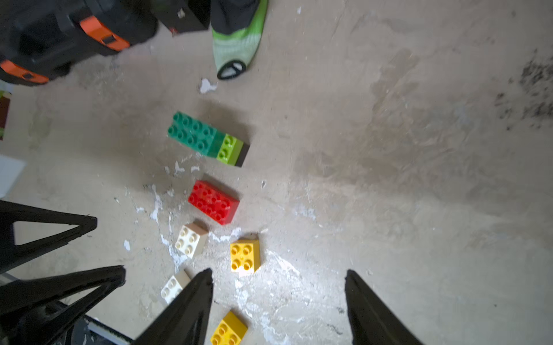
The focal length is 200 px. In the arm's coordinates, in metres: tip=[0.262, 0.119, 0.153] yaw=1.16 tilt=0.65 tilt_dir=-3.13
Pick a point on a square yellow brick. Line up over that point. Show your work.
Square yellow brick: pixel (244, 248)
Going straight down, the gripper lands at: (312, 232)
Offset right in the image ~ -0.077 m
Offset up in the image ~ -0.018 m
Image right, in the arm's axes = (cos(yaw), sin(yaw)) = (cos(1.16), sin(1.16)) = (0.399, 0.917)
Image up, in the arm's axes = (-sin(yaw), cos(yaw)) = (-0.917, 0.399)
Move = offset right * image right + offset up * image up = -0.077 * (0.399, 0.917) + (-0.018) * (-0.917, 0.399) = (-0.014, -0.078) m
New position = tip + move = (0.262, 0.119) + (-0.014, -0.078) = (0.248, 0.041) m
Distance to move = sqrt((-0.014)**2 + (-0.078)**2) = 0.079 m
Lined up before moving (within 0.02 m)? 0.079 >= 0.02, so no
